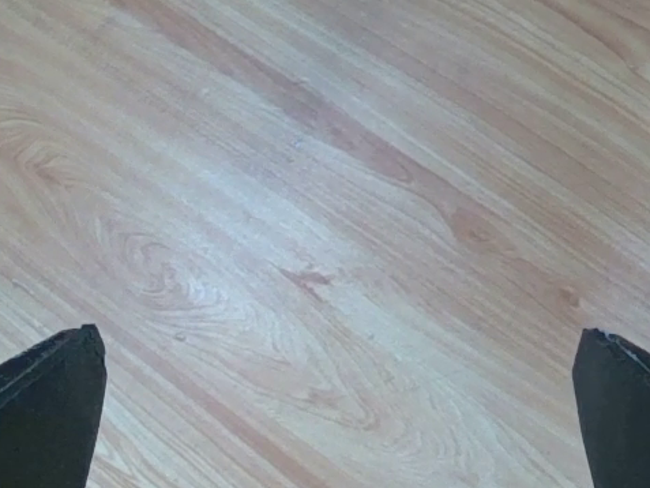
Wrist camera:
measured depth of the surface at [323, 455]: 15.7 in
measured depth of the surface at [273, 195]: 15.4 in
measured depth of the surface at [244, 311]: 15.7 in
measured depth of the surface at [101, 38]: 15.9 in
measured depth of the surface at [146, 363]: 16.4 in
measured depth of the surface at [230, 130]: 15.4 in
